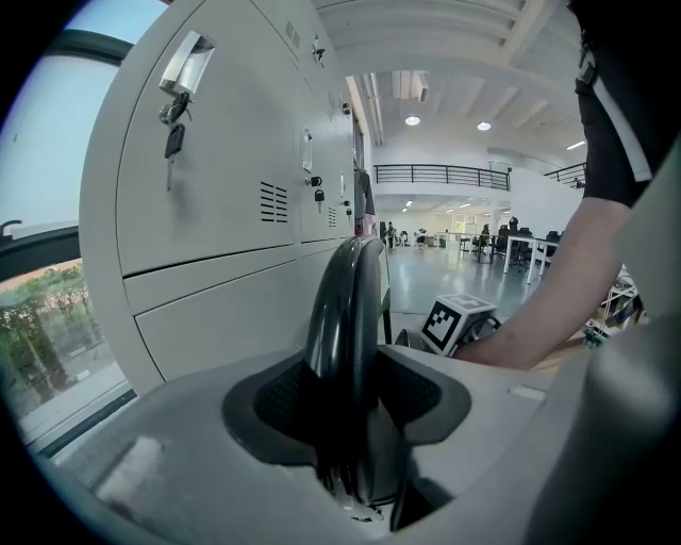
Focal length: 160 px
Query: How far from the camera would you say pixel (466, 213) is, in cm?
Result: Estimated at 515.8cm.
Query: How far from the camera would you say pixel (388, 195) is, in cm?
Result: Estimated at 602.3cm.
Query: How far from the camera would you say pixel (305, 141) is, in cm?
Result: Estimated at 30.5cm.
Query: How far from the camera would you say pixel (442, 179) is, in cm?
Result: Estimated at 539.3cm.
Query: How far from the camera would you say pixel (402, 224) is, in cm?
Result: Estimated at 612.6cm.
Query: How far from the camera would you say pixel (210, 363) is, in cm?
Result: Estimated at 13.0cm.
